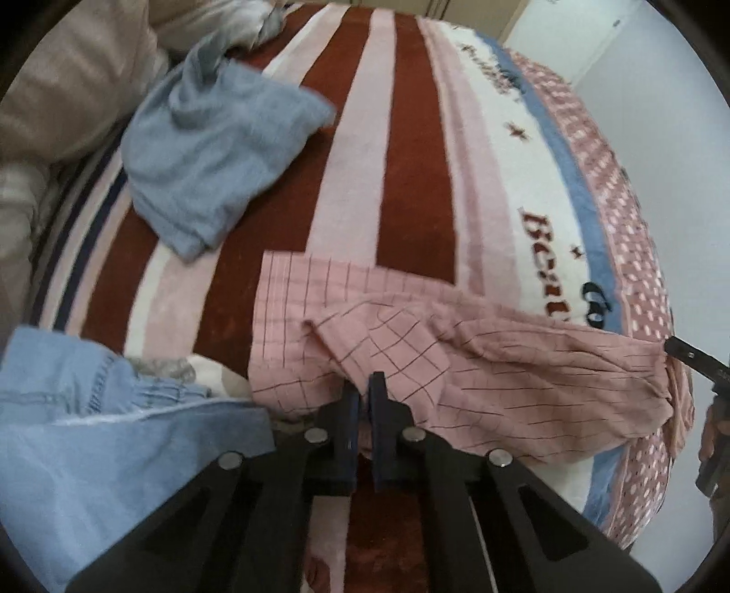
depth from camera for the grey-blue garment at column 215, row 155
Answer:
0.19 m
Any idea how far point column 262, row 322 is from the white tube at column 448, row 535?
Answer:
I don't see any white tube in this image.
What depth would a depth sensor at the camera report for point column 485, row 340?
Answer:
0.21 m
